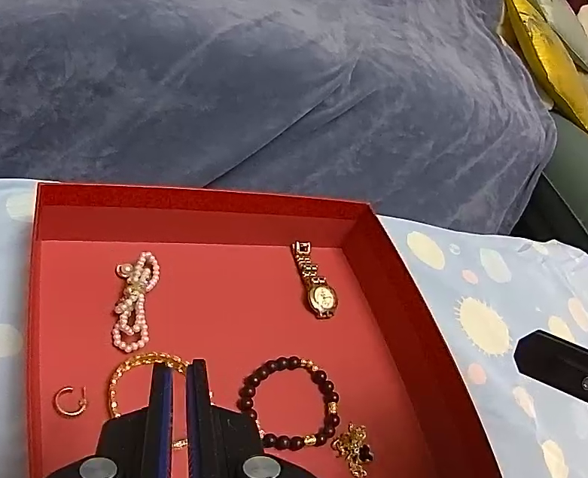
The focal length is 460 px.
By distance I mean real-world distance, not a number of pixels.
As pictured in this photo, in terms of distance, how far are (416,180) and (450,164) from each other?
10.3 centimetres

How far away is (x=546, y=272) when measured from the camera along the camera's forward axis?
1.759ft

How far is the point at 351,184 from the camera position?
0.913m

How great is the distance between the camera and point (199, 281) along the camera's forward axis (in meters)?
0.303

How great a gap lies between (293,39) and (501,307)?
1.860ft

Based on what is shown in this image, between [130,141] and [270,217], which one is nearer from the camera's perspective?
[270,217]

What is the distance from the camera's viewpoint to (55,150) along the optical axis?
0.666 m

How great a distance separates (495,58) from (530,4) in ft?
1.290

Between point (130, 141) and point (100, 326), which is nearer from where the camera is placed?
point (100, 326)

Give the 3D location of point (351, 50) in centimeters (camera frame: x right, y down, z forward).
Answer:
(12.6, -36.0, 85.1)

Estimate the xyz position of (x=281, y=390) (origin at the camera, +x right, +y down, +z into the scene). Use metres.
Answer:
(-0.005, 0.090, 0.271)

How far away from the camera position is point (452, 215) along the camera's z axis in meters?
1.060

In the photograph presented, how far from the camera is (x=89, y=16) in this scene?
60.2 centimetres

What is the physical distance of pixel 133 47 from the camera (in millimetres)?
643

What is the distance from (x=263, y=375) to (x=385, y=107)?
72.2 cm

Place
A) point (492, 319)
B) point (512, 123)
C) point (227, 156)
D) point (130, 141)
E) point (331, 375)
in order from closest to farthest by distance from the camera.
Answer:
1. point (331, 375)
2. point (492, 319)
3. point (130, 141)
4. point (227, 156)
5. point (512, 123)

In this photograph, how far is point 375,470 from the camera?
25.6 cm
